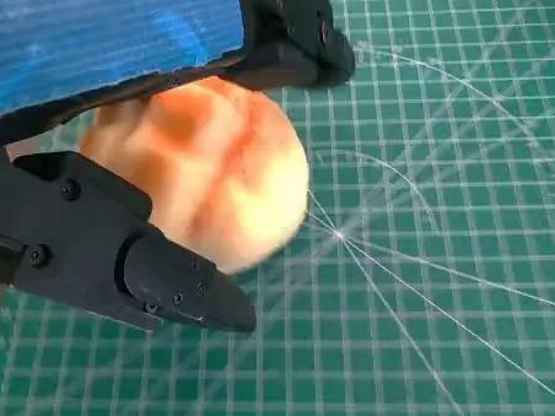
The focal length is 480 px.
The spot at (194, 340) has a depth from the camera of 6.5 inches.
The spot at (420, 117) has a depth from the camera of 7.7 inches.
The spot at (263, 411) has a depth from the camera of 6.1 inches.
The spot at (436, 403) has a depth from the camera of 6.1 inches.
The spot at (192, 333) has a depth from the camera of 6.5 inches.
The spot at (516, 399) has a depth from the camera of 6.1 inches.
